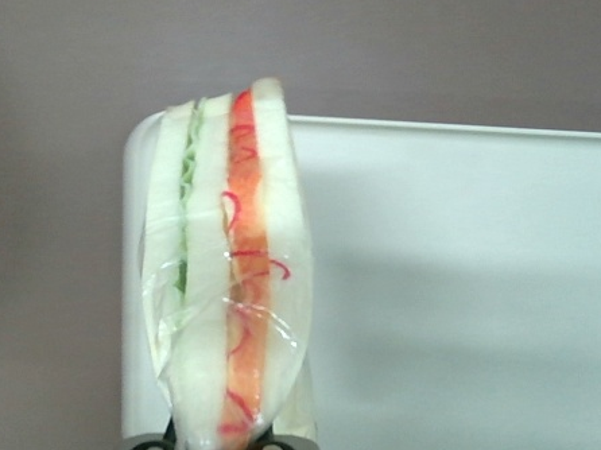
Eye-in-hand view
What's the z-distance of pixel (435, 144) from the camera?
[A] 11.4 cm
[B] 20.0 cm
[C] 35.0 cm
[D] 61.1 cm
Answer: [C] 35.0 cm
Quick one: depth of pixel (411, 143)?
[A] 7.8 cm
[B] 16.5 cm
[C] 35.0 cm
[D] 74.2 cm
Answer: [C] 35.0 cm
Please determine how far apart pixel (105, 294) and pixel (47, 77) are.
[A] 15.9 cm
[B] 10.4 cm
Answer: [A] 15.9 cm
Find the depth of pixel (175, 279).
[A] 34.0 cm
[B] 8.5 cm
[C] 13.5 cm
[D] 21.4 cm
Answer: [C] 13.5 cm
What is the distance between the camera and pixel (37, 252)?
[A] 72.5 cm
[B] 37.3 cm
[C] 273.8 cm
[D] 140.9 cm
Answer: [B] 37.3 cm
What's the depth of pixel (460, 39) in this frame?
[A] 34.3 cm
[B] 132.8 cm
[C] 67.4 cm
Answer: [A] 34.3 cm
